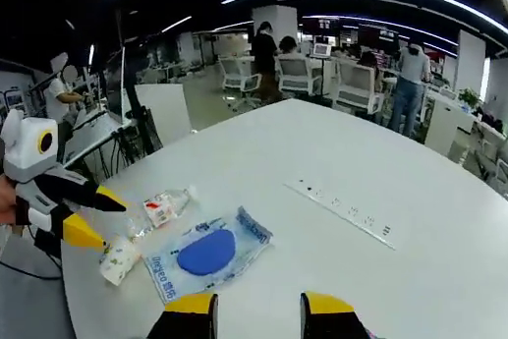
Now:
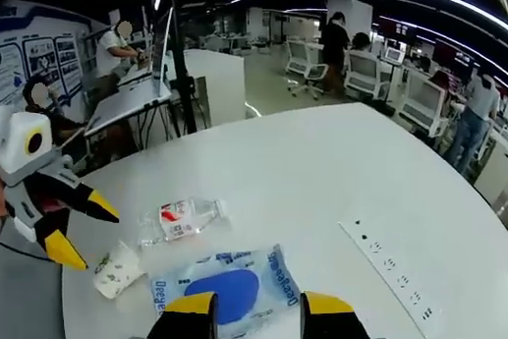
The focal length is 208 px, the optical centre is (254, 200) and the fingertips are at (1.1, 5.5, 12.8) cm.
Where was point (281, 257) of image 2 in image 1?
[246, 213]
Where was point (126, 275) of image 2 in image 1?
[126, 257]
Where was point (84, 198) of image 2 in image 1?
[92, 192]
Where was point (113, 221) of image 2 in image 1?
[119, 210]
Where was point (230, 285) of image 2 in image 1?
[212, 245]
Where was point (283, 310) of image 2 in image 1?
[258, 249]
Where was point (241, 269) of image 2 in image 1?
[217, 230]
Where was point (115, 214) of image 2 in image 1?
[121, 203]
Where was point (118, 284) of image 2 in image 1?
[121, 267]
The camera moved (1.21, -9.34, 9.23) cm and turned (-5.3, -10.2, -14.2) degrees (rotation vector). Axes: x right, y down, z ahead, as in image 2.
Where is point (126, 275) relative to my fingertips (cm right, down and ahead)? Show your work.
Match in image 1: (126, 257)
Lens distortion: too large to triangulate
Depth by eye ≈ 25.0 cm
Right of the camera ≈ -19.0 cm
Down from the camera ≈ 11.2 cm
From the fingertips = (right, down, depth) − fingertips = (-19.0, 11.2, 25.0) − (1.1, 5.5, 12.8) = (-20.1, 5.7, 12.2) cm
Would closing now pinch that exact spot? no
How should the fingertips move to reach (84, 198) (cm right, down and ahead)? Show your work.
Match in image 1: (92, 192)
Lens distortion: significant, but it mostly cancels in the depth
Without the rotation = (92, 192) rotated by (5.3, 10.2, 14.2) degrees = (151, 143)
Parallax in x = 151 − 84 = 67 px
Pixels from centre = 151 − 254 = -103 px
Depth = (focal length × move right − pixels from centre × move ahead) / parallax = (208 × 1.21 − (-103) × 9.23) / 67 = (251.68 − (-950.69)) / 67 = 1202.37 / 67 = 17.9 cm
Right of the camera ≈ -19.5 cm
Down from the camera ≈ -0.1 cm
From the fingertips = (right, down, depth) − fingertips = (-19.5, -0.1, 17.9) − (1.1, 5.5, 12.8) = (-20.6, -5.6, 5.1) cm
Would closing now pinch that exact spot? no
